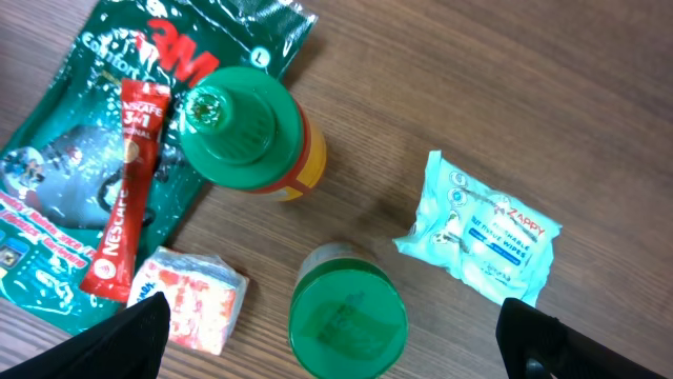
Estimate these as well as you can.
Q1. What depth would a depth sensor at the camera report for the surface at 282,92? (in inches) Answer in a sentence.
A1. It's 4 inches away.

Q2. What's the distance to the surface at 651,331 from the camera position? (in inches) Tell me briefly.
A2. Estimated at 11 inches.

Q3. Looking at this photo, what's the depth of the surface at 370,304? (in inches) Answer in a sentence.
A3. It's 7 inches away.

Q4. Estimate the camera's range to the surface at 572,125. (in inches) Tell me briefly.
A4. Maybe 11 inches.

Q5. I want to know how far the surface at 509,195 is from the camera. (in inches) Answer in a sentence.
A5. It's roughly 10 inches from the lens.

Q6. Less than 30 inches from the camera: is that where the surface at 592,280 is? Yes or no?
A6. Yes.

